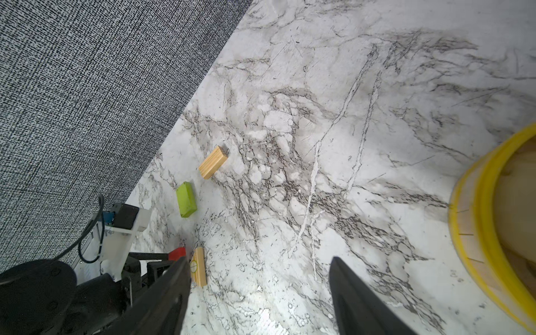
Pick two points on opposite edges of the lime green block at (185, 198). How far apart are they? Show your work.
Physical span ≈ 6.2 cm
Edges: (182, 183), (189, 215)
Apparent span = √((189 - 182)² + (215 - 183)²) = 33 px
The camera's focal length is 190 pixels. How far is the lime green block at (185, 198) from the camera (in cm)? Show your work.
Depth = focal length × physical span / apparent span = 190 × 6.2 / 33 = 35.7 cm
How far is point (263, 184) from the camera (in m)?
0.30
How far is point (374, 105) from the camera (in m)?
0.25
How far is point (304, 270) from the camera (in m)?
0.24
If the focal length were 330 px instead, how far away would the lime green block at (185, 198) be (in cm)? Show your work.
Depth = focal length × physical span / apparent span = 330 × 6.2 / 33 = 62.0 cm
